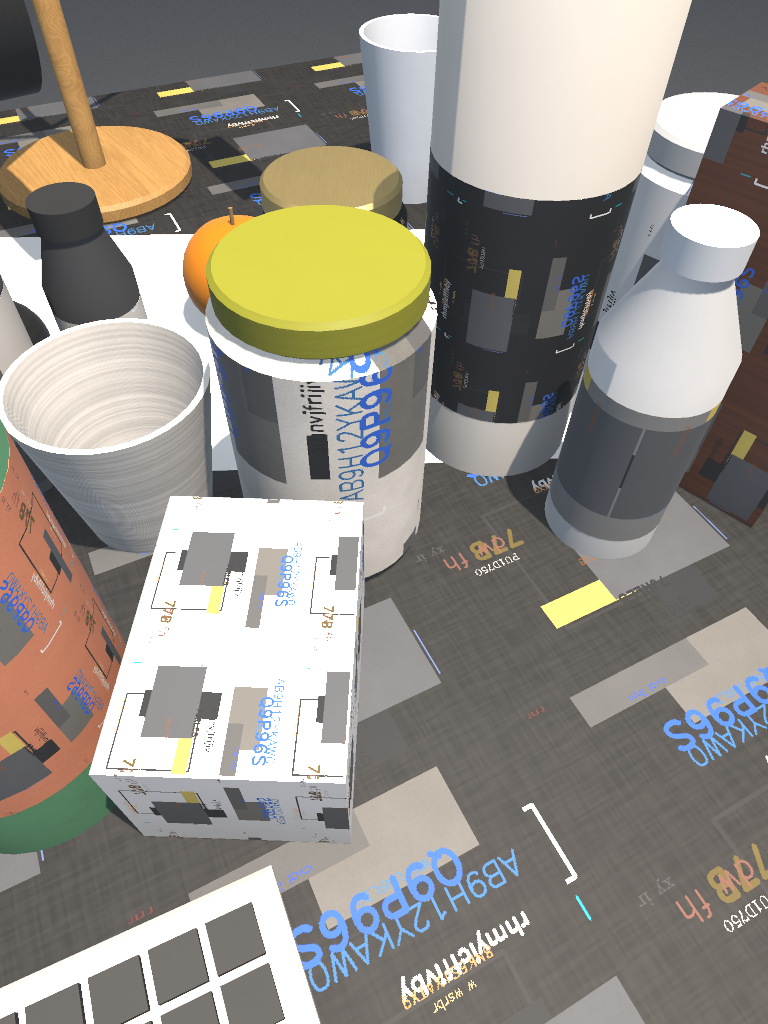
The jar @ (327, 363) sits 0.237 m from the camera.
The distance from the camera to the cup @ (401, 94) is 0.504 m.
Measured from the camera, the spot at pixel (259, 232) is 0.260 m away.
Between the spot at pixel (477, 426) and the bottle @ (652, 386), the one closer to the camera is the bottle @ (652, 386).
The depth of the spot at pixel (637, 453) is 0.294 m.
